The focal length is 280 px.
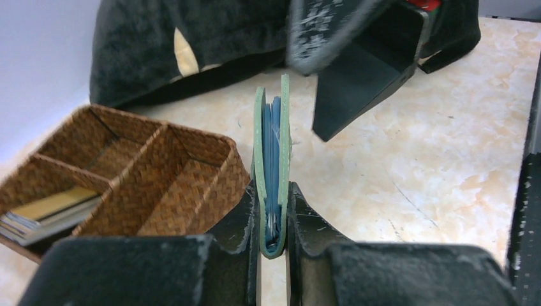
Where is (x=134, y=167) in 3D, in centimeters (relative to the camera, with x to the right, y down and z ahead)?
(-16.1, 1.7, 31.4)

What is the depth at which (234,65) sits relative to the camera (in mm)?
489

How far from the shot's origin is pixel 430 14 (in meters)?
0.144

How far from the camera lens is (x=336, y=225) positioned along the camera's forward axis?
1.024 feet

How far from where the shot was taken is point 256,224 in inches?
3.67

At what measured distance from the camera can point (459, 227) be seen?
0.952 ft

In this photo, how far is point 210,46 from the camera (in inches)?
16.18

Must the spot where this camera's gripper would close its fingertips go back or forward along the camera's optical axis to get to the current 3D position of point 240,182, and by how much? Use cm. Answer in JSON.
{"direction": "forward", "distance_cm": 18.1}

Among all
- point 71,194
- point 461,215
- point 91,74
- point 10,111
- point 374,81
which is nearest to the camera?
point 374,81

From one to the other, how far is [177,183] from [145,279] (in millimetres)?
371

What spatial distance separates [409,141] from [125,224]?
1.218 feet

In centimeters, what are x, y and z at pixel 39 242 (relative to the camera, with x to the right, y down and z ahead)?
(-27.0, 10.2, 31.1)

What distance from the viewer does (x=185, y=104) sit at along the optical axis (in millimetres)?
488

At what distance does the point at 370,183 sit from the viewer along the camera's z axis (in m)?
0.338

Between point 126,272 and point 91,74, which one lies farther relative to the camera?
point 91,74

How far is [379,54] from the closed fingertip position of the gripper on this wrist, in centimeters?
11.6

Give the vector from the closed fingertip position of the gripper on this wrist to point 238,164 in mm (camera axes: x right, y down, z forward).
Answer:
(-42, -6, 169)

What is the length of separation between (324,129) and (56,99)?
0.585 metres

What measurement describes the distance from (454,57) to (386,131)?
18.8cm

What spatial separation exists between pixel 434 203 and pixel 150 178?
1.108 ft

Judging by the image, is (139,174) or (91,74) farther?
(91,74)

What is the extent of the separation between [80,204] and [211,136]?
19.9 centimetres

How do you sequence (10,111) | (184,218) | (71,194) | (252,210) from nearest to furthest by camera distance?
(252,210) < (184,218) < (71,194) < (10,111)

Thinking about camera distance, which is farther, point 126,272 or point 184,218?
point 184,218

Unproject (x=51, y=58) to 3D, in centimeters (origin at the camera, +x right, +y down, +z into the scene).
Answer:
(-41.0, -17.4, 50.1)

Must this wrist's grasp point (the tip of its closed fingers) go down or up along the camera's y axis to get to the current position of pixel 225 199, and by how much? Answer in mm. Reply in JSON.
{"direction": "down", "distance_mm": 32}

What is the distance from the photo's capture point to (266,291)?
0.922ft
